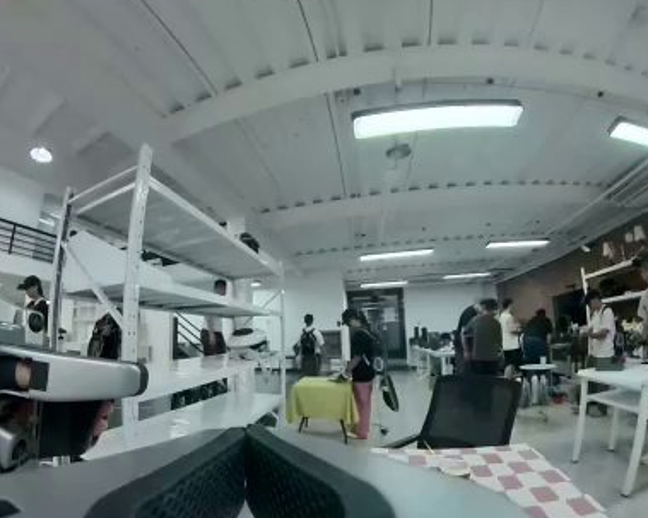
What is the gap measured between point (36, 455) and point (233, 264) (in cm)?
215.6

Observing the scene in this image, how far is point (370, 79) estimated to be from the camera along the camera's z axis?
156.3 centimetres

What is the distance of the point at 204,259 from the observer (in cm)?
195.0

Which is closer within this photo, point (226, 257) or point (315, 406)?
point (226, 257)

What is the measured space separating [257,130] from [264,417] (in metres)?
2.99

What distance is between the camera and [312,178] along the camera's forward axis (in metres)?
3.00

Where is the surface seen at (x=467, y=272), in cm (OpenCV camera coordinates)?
(350.5, 24.8, 632.1)

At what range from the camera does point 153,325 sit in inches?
153.09

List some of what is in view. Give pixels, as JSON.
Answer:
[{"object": "table", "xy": [527, 482]}]

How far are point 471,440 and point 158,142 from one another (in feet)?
9.02

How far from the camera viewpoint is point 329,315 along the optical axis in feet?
19.61

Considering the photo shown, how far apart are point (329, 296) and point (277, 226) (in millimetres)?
2904

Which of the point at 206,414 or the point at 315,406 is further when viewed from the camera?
the point at 315,406

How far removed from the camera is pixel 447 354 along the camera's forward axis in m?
4.95

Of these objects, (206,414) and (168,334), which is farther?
(168,334)

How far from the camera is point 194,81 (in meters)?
1.53

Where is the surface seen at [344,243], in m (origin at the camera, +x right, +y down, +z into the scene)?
(0.400, -0.299, 5.192)

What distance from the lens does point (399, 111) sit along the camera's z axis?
5.462ft
